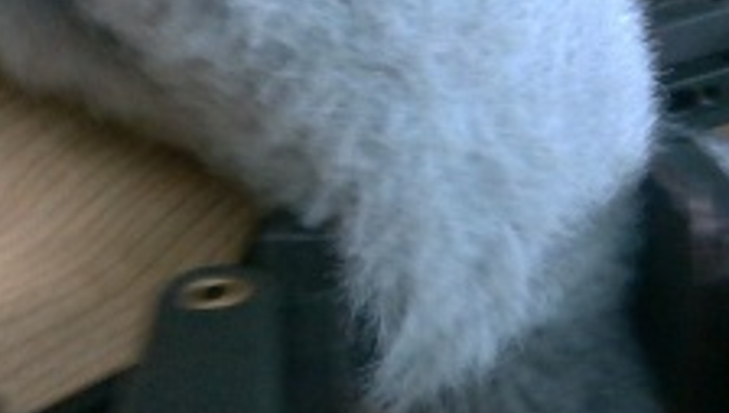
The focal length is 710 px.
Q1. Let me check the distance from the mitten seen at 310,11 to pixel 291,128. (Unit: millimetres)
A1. About 13 millimetres.

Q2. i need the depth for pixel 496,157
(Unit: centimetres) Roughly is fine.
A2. About 8 centimetres.

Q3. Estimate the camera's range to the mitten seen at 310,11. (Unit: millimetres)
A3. About 79 millimetres.

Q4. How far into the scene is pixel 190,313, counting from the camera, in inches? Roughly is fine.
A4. About 3 inches.

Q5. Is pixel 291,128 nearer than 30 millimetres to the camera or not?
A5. No.

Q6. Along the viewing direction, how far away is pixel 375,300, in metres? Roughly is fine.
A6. About 0.08 metres.

